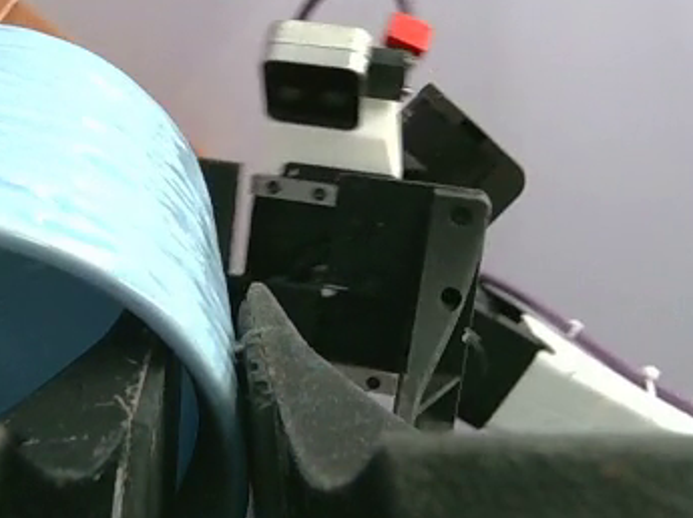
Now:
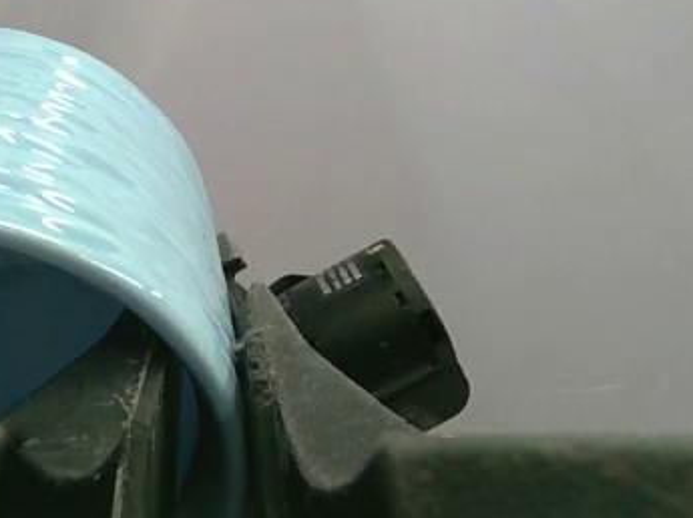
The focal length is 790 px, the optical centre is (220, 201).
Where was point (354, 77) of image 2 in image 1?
[473, 49]
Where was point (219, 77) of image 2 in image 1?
[351, 16]
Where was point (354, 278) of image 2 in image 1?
moved
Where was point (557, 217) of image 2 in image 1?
[617, 220]
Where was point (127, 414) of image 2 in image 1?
on the gripper
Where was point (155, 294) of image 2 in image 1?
moved
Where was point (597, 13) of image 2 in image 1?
out of view
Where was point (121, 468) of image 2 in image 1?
on the gripper
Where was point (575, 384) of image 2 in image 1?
hidden
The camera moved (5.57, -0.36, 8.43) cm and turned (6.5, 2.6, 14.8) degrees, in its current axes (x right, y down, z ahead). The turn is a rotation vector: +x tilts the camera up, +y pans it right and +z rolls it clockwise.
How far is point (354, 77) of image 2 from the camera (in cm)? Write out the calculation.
Same point in image 1: (473, 49)
Lens distortion: small
Corrected for the turn = (473, 49) rotated by (-6.5, -2.6, -14.8) degrees = (396, 88)
Disparity in x = 396 − 354 = 42 px
Pixels from centre = 396 − 220 = 176 px
Depth = (focal length × move right − pixels from centre × move ahead) / disparity = (790 × 5.57 − 176 × 8.43) / 42 = (4400.3 − 1483.68) / 42 = 2916.62 / 42 = 69.4 cm
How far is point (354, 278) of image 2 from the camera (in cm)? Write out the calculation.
Same point in image 1: it moved, so can't triangulate
Depth by eye ≈ 29.7 cm
